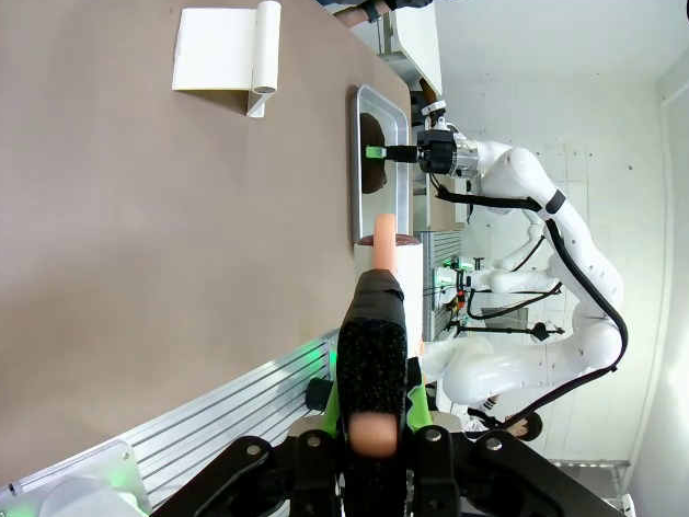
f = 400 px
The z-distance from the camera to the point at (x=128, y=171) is 327 mm.
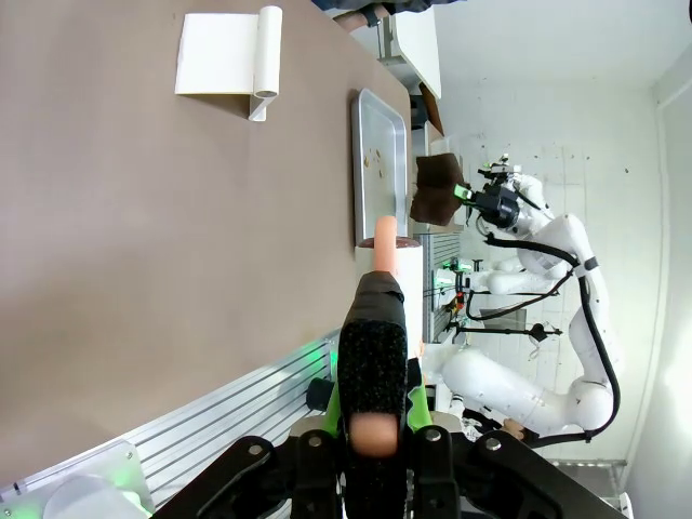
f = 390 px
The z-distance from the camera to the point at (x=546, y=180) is 3348 mm.
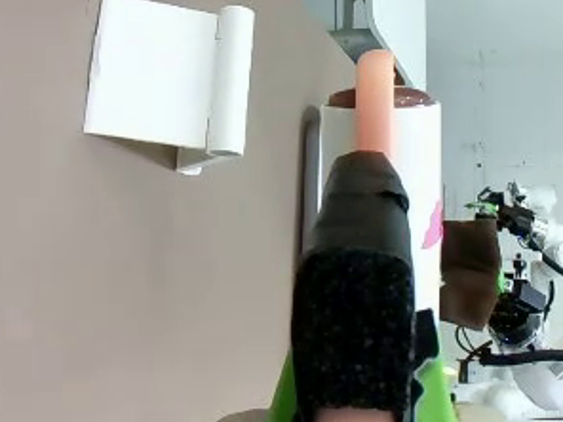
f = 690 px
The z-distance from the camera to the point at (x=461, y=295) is 909 mm.
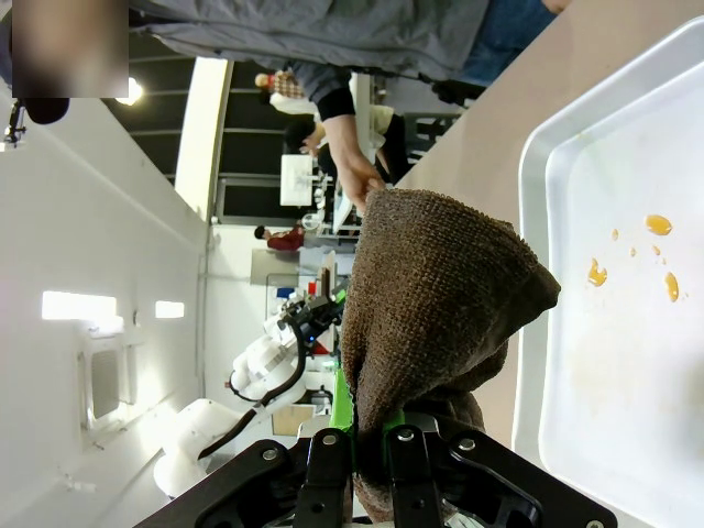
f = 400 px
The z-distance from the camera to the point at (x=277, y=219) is 5870 mm.
